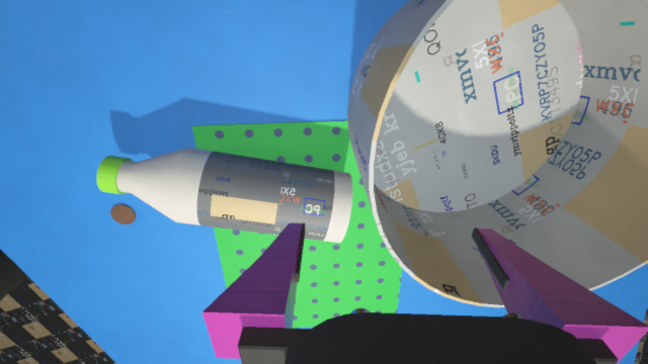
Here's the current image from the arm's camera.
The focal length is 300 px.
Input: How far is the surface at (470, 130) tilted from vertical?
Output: Approximately 90°
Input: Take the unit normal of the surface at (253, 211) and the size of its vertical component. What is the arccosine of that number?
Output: Approximately 4°
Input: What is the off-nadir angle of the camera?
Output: Approximately 25°
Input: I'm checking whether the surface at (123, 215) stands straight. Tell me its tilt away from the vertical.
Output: Approximately 90°
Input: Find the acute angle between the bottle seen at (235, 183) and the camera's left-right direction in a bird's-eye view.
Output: Approximately 11°
